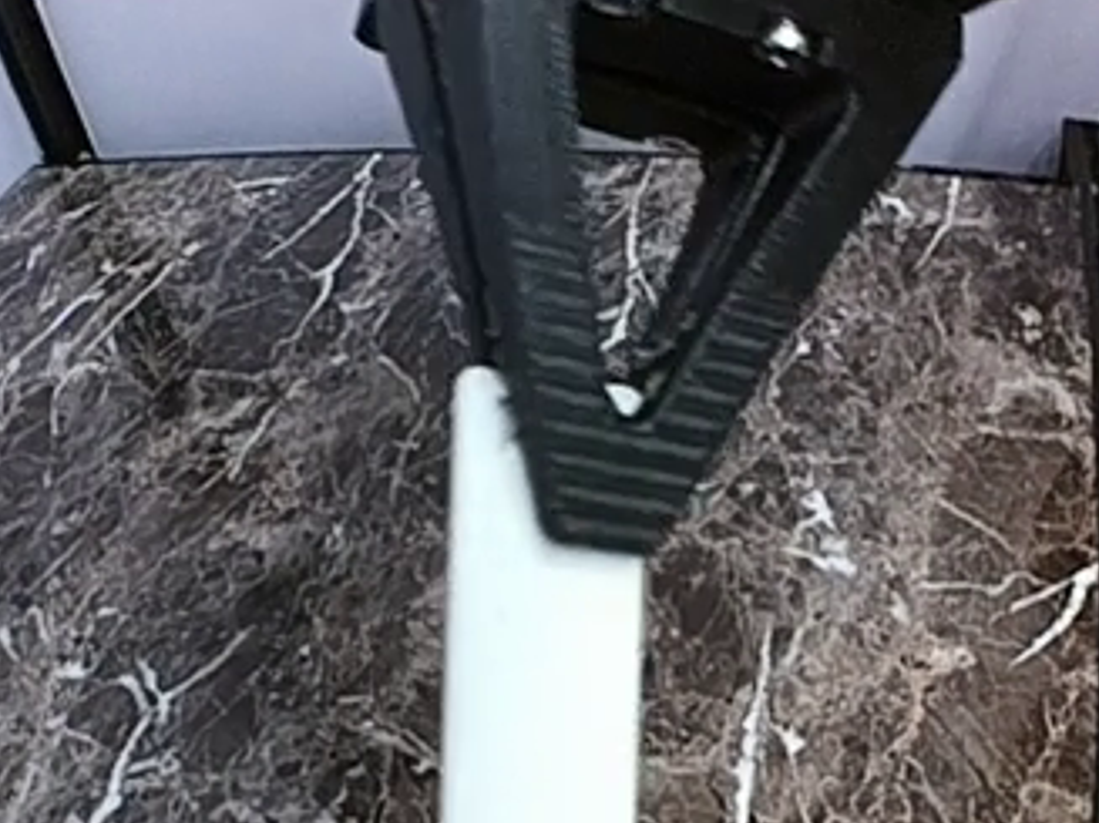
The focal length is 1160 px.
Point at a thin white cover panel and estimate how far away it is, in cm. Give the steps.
Pixel: (539, 717)
Endpoints: (445, 639), (643, 639)
Span in the image = 643 - 445 = 198 px
Real span: about 2.3 cm
Depth = focal length * real span / span in the image = 1160 * 2.3 / 198 = 13.5 cm
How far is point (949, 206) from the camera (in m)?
0.54
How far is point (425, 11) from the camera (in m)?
0.14
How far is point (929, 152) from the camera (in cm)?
64.0
